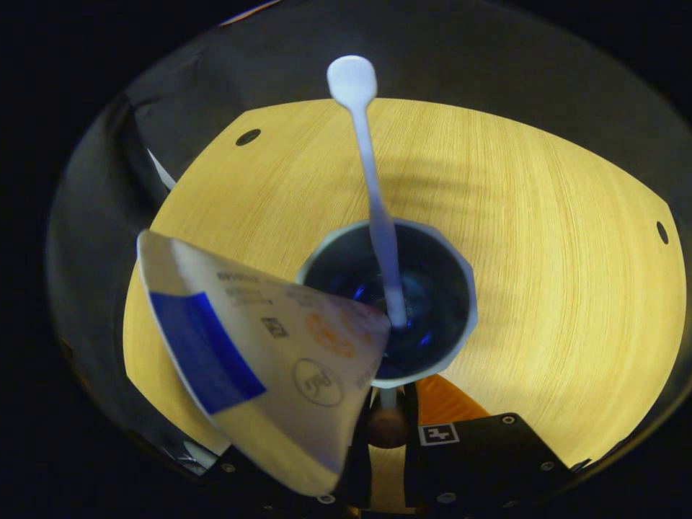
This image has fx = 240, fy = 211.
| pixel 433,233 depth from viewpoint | 0.097 m |
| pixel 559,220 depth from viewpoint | 0.203 m |
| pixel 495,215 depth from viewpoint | 0.230 m |
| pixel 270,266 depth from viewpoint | 0.285 m |
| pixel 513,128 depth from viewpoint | 0.257 m |
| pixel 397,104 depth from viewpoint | 0.326 m |
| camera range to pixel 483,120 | 0.276 m |
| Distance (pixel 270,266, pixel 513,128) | 0.462 m |
